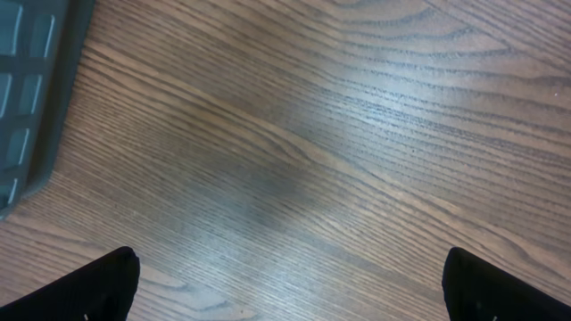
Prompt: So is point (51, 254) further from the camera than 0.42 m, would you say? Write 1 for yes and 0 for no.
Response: 0

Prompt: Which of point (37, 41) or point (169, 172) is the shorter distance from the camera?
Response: point (37, 41)

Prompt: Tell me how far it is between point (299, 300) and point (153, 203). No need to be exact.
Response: ~0.15 m

